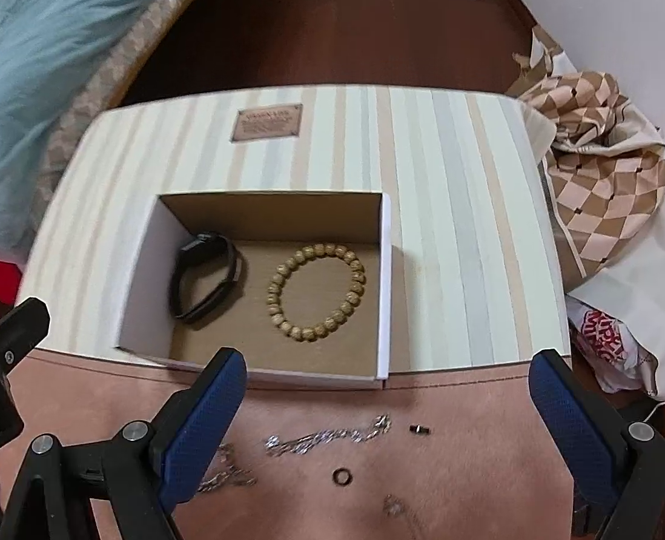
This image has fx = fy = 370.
The distance separating the open cardboard box at column 387, row 286 and the pink mat at column 481, row 474 is roughly 15.5 cm.
From the viewpoint of this photo, the open cardboard box at column 387, row 286 is 21.3 cm away.
Between the spot at column 469, row 299 and the spot at column 424, row 205, the distance is 9.1 cm.
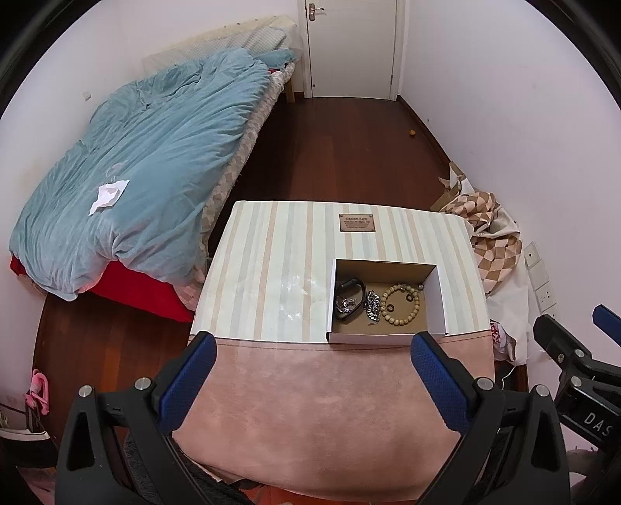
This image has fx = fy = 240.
The distance separating the blue duvet at column 136, row 175 and the spot at column 436, row 365 is roughly 60.6 cm.
From the viewpoint of this photo, the spot at column 217, row 112 is 62.8 cm away.
Between the brown label plate at column 356, row 223 and the checked cloth at column 493, row 240, the distance is 63.0 cm.
